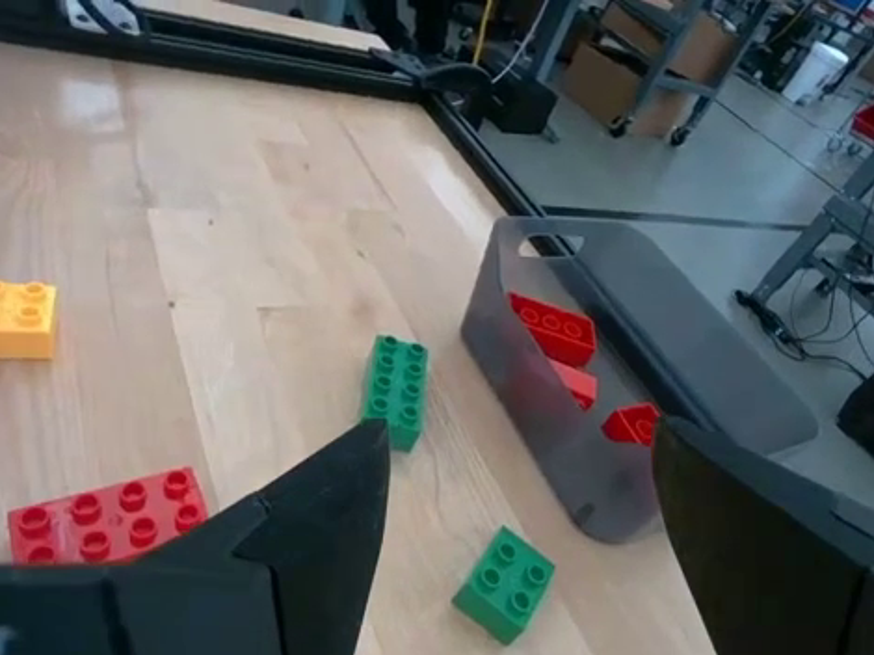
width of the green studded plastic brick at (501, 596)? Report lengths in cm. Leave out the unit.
3.1
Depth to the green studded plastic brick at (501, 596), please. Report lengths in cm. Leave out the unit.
26.1
